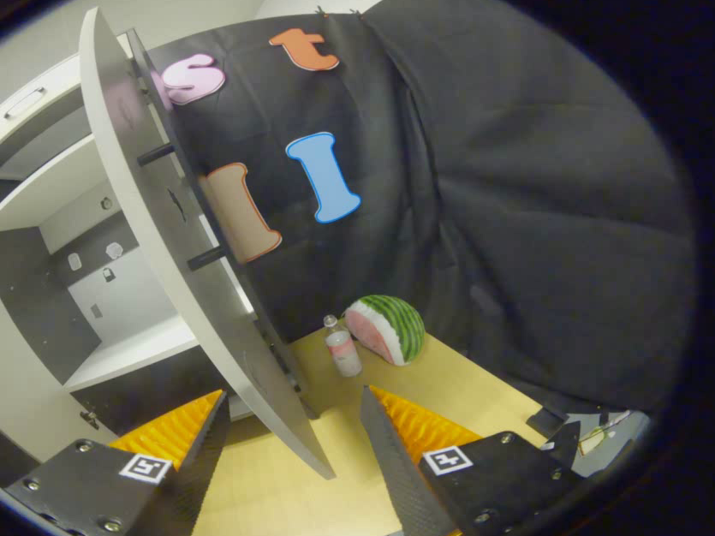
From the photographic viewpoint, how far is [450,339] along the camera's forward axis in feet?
4.341

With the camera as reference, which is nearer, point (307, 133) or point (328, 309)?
point (307, 133)

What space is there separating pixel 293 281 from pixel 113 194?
663 mm

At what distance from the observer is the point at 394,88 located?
0.763m

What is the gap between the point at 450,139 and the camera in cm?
81.0

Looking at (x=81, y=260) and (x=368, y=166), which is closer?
(x=81, y=260)

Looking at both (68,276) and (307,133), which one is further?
(307,133)

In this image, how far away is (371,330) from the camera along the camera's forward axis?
0.579 m

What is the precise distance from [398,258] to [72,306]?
1.110 metres

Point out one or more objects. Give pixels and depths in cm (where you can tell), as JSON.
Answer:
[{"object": "wooden floor", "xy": [271, 497]}, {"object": "small bottle", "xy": [345, 347], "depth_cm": 53.0}]

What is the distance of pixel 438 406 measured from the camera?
1.460ft

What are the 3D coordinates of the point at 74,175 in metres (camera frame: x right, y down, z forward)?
(-0.475, -0.206, 0.260)

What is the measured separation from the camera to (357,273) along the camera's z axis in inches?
40.46

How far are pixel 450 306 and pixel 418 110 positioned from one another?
94.8cm

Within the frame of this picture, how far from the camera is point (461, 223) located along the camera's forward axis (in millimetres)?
985

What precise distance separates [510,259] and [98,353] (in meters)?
1.260

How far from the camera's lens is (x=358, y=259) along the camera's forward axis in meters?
1.005

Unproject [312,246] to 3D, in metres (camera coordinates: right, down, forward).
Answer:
(-0.152, -0.085, 0.923)
